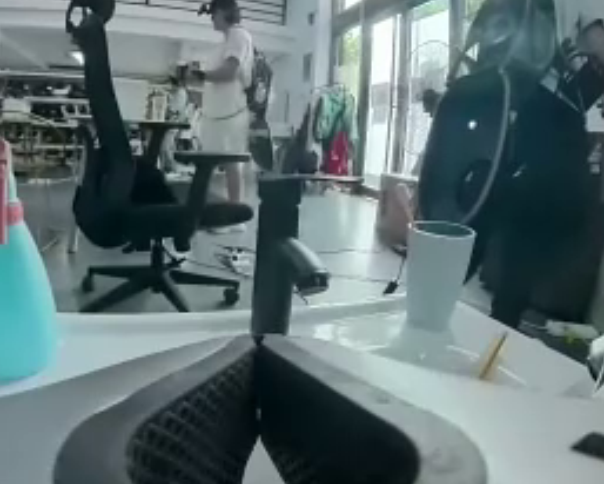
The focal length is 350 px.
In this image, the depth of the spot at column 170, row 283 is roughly 51 in.
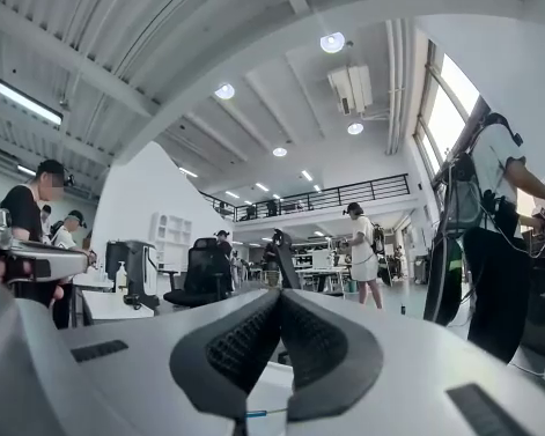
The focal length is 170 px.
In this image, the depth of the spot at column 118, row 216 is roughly 113 in.
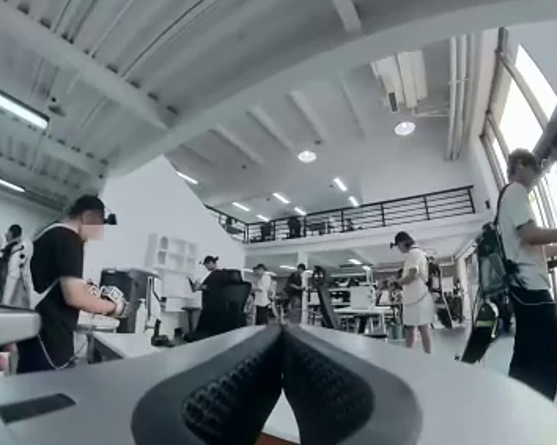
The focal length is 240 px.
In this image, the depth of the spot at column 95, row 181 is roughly 140 in.
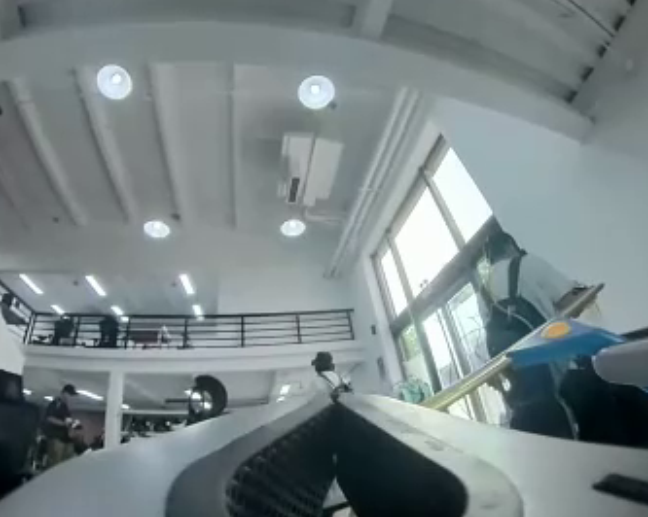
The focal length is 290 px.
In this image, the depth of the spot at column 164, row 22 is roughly 40 in.
